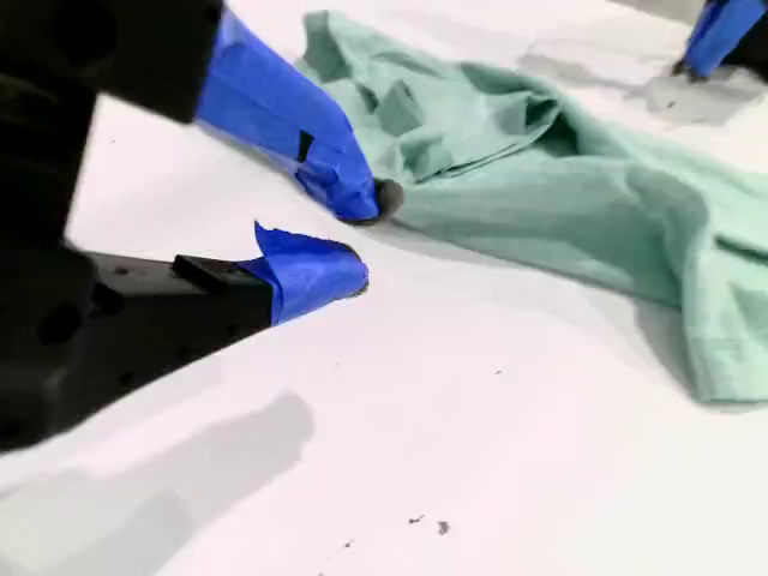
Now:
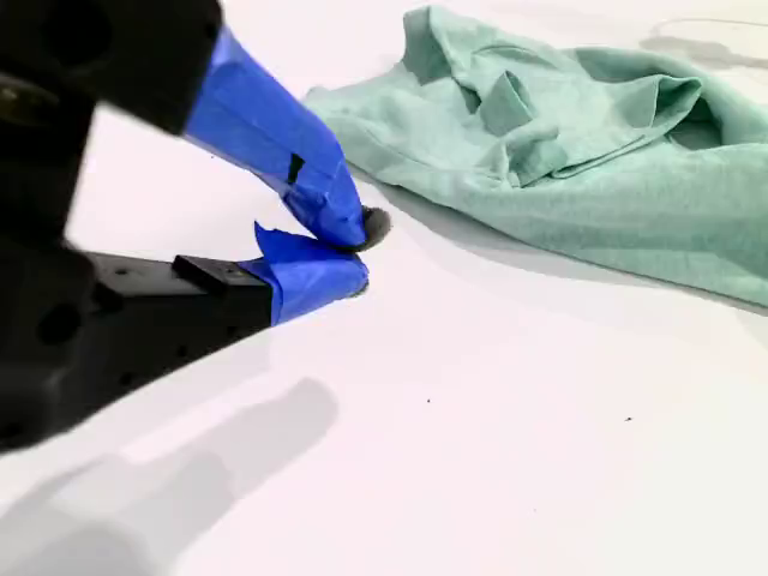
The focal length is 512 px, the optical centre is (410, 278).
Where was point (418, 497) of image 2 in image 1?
[324, 429]
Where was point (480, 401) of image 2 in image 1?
[377, 352]
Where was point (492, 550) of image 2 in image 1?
[383, 463]
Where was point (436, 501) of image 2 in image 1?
[339, 431]
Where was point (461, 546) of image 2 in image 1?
[359, 462]
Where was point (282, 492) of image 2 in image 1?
[205, 434]
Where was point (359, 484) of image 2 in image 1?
[273, 423]
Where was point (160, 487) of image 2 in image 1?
[89, 438]
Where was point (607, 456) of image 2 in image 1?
[476, 388]
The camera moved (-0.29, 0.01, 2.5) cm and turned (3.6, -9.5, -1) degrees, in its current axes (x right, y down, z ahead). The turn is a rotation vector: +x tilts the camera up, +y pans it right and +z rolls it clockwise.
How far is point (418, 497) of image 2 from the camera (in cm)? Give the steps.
Same point in image 1: (324, 429)
Lens distortion: too large to triangulate
Estimated depth ≈ 12.7 cm
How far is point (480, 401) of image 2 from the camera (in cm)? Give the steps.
Same point in image 1: (377, 352)
Lens distortion: too large to triangulate
Estimated depth ≈ 14.8 cm
